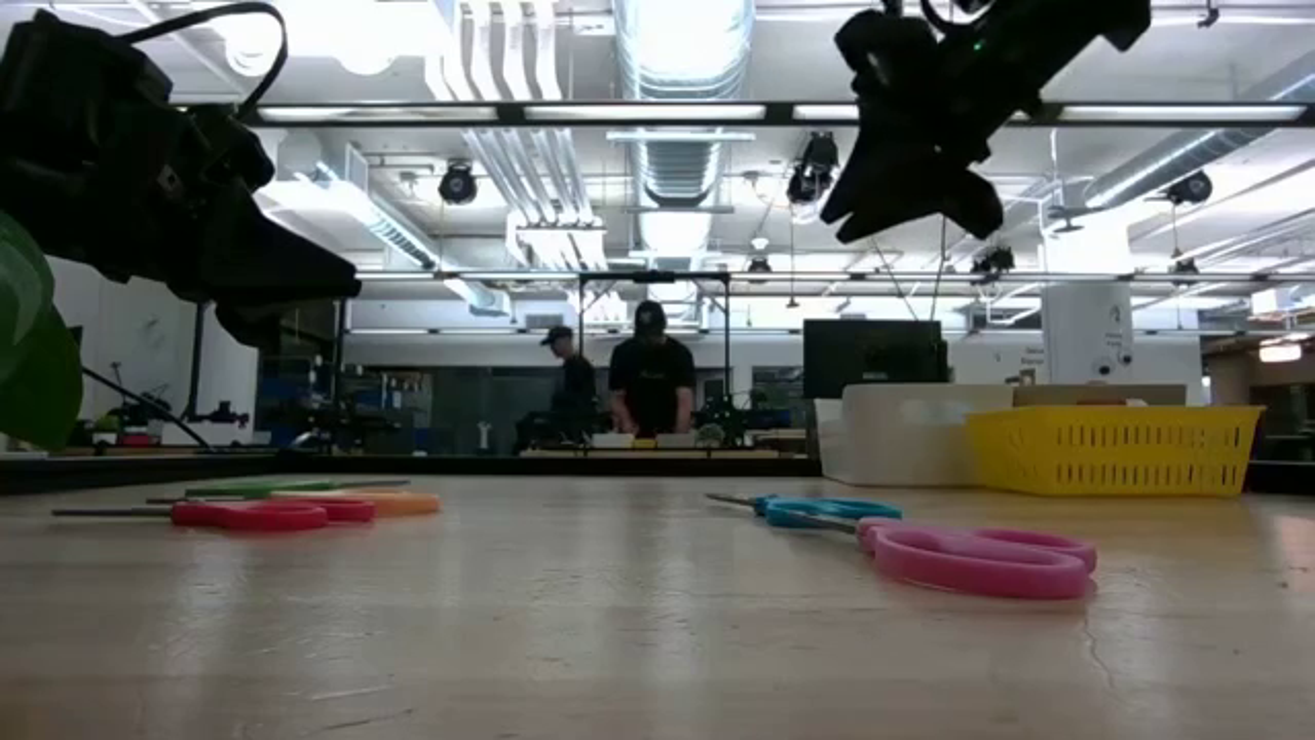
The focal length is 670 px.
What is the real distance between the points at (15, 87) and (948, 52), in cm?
55.6
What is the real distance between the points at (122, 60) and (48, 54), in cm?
3.3
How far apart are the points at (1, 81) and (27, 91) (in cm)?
3.6
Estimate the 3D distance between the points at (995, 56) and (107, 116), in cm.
53.1
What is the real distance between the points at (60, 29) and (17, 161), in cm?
7.9
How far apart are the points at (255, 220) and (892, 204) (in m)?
0.399
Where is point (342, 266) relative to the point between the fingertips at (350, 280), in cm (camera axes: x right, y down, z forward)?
0.1, -0.7, -1.2
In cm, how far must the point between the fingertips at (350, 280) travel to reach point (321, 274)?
2.0
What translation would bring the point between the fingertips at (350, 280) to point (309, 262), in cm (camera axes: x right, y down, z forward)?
-1.5, -0.8, -2.0
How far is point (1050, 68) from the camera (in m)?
0.412
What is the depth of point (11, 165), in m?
0.371
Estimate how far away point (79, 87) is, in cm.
38.4
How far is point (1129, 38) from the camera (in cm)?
41.0
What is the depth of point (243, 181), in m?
0.436
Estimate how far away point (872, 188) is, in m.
0.430
